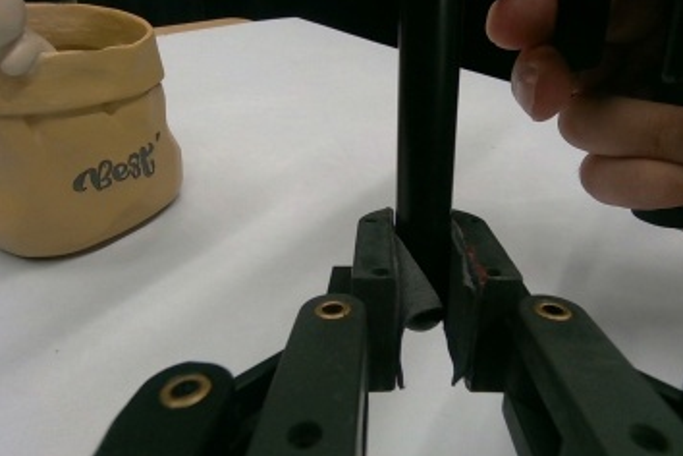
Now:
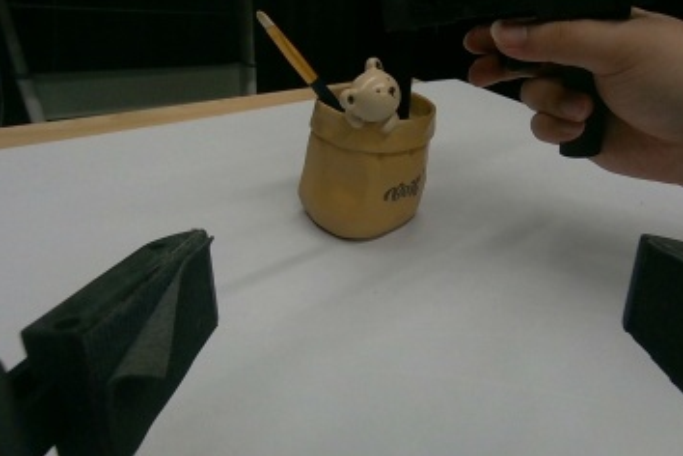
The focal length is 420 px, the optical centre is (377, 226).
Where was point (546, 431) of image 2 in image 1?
out of view
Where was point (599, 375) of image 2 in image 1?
[408, 426]
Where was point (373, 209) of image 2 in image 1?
[58, 209]
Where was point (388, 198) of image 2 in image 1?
[85, 186]
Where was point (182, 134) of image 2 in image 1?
out of view
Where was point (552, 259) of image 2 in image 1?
hidden
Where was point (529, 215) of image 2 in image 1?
[351, 179]
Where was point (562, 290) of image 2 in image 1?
hidden
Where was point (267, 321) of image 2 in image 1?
out of view
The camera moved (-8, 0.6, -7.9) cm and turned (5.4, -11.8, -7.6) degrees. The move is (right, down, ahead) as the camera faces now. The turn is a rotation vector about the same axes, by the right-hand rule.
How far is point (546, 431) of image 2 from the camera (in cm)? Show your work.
Same point in image 1: out of view, so can't triangulate
Depth by eye ≈ 17.2 cm
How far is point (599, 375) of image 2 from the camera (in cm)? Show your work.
Same point in image 1: (408, 426)
Lens distortion: small
Corrected for the turn = (408, 426) rotated by (-5.4, 11.8, 7.6) degrees = (469, 493)
Shift in x = 469 - 599 = -130 px
Pixels from centre = 469 - 377 = 92 px
Depth = (focal length × move right - pixels from centre × move ahead) / shift = (420 × (-8) - 92 × (-7.9)) / (-130) = (-3360 - (-726.8)) / (-130) = -2633.2 / (-130) = 20.3 cm
